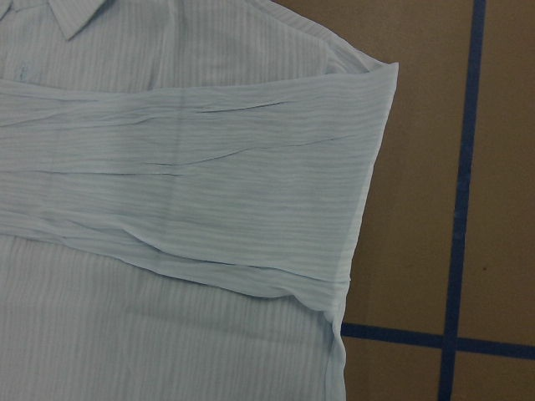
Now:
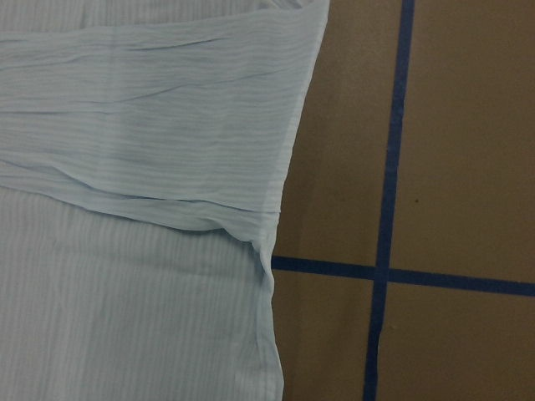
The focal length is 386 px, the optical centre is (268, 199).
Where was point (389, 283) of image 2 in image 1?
[457, 352]
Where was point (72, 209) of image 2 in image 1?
[141, 272]
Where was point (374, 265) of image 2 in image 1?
[442, 333]
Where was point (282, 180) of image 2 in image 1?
[353, 248]
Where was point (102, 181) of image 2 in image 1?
[171, 245]
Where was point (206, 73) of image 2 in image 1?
[274, 136]
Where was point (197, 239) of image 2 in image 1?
[266, 304]
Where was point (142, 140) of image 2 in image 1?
[211, 204]
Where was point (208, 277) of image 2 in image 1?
[276, 343]
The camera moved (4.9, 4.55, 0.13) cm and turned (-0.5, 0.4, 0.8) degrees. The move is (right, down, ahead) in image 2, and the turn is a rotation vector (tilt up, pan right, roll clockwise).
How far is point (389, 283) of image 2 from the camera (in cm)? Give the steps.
Match in image 1: (457, 352)
Lens distortion: small
Corrected for the turn = (457, 352) rotated by (0.5, -0.4, -0.8) degrees = (455, 345)
Disparity in x = 455 - 389 = 66 px
Pixels from centre = 455 - 268 = 187 px
Depth = (focal length * move right - pixels from centre * move ahead) / disparity = (386 * 4.9 - 187 * 0.13) / 66 = (1891.4 - 24.31) / 66 = 1867.09 / 66 = 28.3 cm
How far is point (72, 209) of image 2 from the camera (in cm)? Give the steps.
Match in image 1: (141, 272)
Lens distortion: small
Corrected for the turn = (141, 272) rotated by (0.5, -0.4, -0.8) degrees = (139, 270)
Disparity in x = 139 - 72 = 67 px
Pixels from centre = 139 - 268 = -129 px
Depth = (focal length * move right - pixels from centre * move ahead) / disparity = (386 * 4.9 - (-129) * 0.13) / 67 = (1891.4 - (-16.77)) / 67 = 1908.17 / 67 = 28.5 cm
